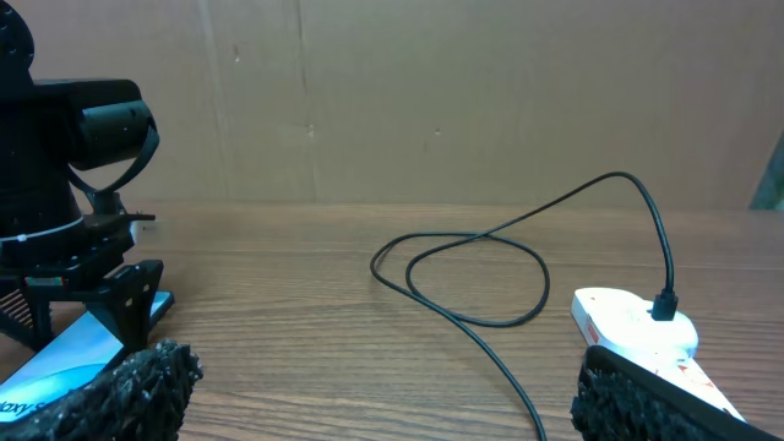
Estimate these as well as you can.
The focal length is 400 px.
Q1. To tow the white strip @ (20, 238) farther from the black plug, which way should the robot drag it, right or left?
A1. left

Q2. To carry something from the white strip over to the black plug, which direction in the camera image does the arm travel, left or right?
A2. right

